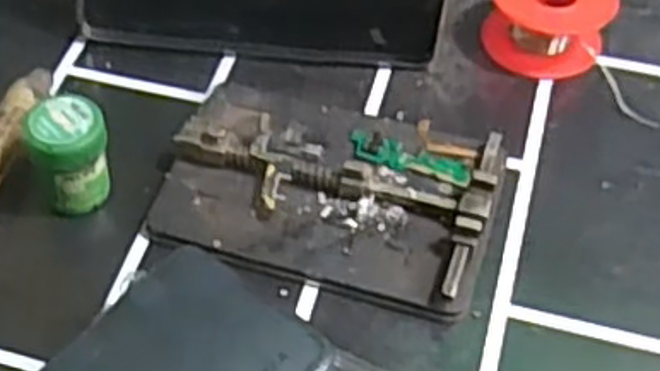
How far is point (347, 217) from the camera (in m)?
0.38
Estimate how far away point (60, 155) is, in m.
0.37
